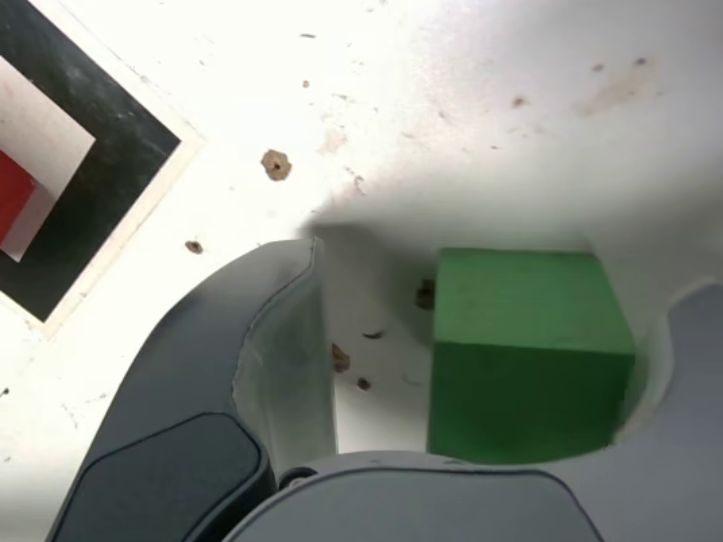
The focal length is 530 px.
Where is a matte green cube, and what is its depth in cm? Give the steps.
Location: (532, 360)
Endpoints: (434, 354), (636, 360)
Apparent size = √((636 - 434)² + (360 - 354)²) = 202 px
Real size ≈ 3.9 cm
Depth = focal length · real size / apparent size = 530 · 3.9 / 202 = 10.2 cm
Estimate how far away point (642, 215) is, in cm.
12.5
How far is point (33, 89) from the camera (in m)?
0.141
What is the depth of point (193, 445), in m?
0.071
